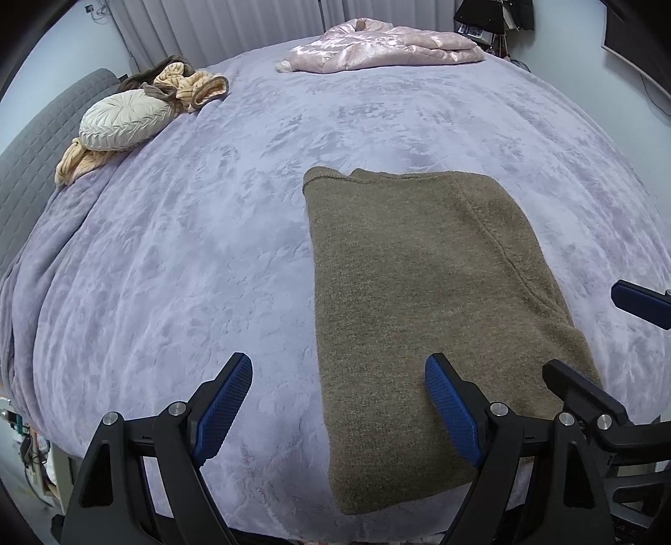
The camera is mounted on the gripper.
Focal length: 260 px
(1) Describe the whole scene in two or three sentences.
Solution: An olive-brown piece of clothing lies partly folded on a bed with a soft lavender cover, with black grippers with blue pads reaching in from the bottom and right. A round cream cushion and some bunched fabrics rest near the grey quilted headboard on the left. A shiny pink fabric is bundled at the far side of the bed, in front of grey curtains.
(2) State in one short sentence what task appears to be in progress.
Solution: A garment seems to be getting folded by grippers.
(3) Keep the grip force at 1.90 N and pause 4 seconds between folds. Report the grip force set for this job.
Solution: 1.90 N
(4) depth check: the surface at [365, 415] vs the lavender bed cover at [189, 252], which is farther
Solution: lavender bed cover at [189, 252]
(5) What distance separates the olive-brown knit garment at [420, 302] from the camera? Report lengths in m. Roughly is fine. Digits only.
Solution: 0.16
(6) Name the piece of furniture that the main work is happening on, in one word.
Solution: Bed
